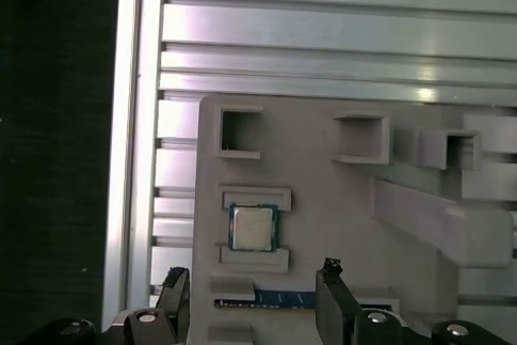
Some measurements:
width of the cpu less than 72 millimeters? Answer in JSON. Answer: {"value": true}
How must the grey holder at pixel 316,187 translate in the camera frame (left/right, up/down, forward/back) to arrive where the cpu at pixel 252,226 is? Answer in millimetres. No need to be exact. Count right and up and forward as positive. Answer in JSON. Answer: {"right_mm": -53, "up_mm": -28, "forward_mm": -16}
